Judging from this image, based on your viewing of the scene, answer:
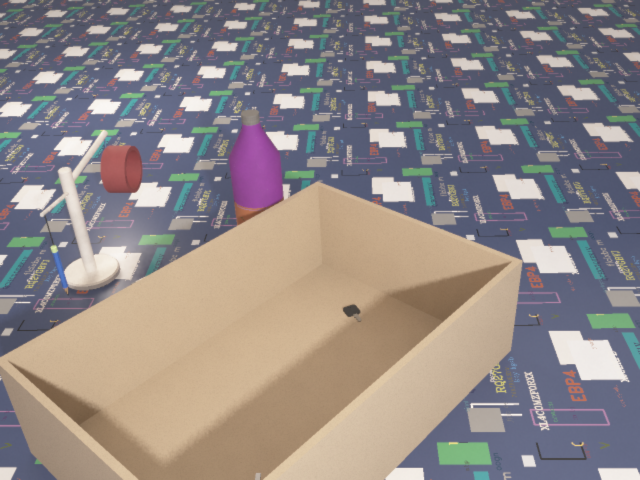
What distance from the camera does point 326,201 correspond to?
1.24m

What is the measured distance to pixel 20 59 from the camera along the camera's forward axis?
2493mm

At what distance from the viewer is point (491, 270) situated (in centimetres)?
104.5

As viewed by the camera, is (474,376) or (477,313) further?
(474,376)

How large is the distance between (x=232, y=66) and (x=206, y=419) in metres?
1.56

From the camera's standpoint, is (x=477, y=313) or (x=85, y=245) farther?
(x=85, y=245)

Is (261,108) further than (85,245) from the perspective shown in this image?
Yes

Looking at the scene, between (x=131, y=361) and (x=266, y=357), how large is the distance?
206mm

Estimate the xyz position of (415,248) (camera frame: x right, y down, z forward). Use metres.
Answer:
(0.154, 0.014, 1.135)

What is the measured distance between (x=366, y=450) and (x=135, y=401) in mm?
386

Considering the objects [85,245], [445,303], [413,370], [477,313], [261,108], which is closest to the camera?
[413,370]

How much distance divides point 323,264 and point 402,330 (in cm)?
23.7

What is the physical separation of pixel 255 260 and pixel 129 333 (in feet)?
0.82

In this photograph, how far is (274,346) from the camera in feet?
3.71

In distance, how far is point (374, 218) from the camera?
1.17 meters

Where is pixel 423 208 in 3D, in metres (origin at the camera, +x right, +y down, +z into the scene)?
(0.218, -0.066, 1.484)

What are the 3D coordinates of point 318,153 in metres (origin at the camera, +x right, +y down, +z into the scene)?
(-0.004, -0.213, 1.733)

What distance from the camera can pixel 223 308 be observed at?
3.793 feet

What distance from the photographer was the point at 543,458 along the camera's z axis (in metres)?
0.92

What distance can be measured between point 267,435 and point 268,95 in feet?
4.30

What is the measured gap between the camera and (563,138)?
1.74 m

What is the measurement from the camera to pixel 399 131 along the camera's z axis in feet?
5.97

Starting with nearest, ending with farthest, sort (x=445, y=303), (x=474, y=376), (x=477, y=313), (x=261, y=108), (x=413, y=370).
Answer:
(x=413, y=370)
(x=477, y=313)
(x=474, y=376)
(x=445, y=303)
(x=261, y=108)
